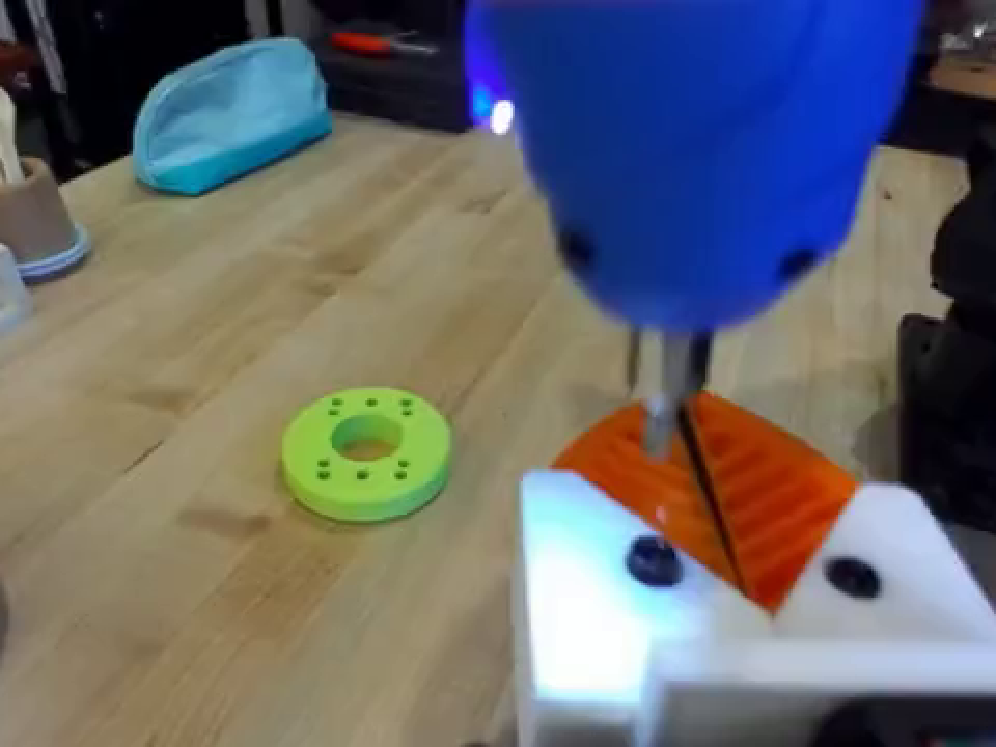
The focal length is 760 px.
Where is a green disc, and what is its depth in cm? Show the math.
Pixel: (372, 422)
Endpoints: (283, 455), (449, 455)
Size in pixels = 449 − 283 = 166 px
Physical size ≈ 8.5 cm
Distance = focal length × physical size ÷ size in pixels = 760 × 8.5 ÷ 166 = 38.9 cm
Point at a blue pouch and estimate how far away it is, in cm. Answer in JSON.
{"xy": [233, 113], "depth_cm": 68.7}
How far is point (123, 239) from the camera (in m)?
0.60
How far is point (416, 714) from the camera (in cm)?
29.8
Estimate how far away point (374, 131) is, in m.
0.81
